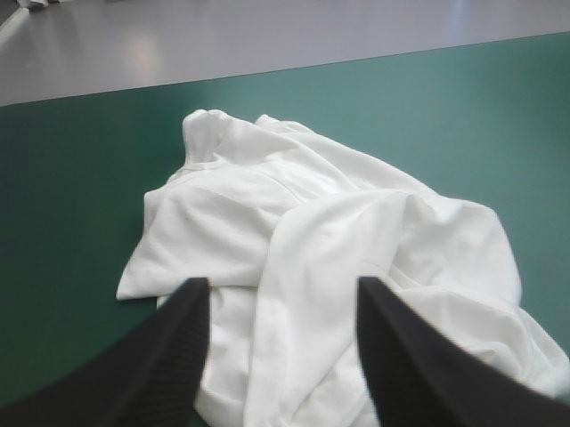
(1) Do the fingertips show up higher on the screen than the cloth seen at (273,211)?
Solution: No.
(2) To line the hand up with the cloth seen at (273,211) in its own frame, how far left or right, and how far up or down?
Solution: Aligning the claw with the cloth seen at (273,211) in the gripper's own frame takes 0.006 metres left and 0.083 metres down.
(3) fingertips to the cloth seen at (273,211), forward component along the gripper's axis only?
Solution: In the pointing direction, the distance still to close between the jaws and the cloth seen at (273,211) is 0.259 metres.
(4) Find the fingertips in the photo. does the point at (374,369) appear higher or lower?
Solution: In the photo, the point at (374,369) appears lower than the fingertips.
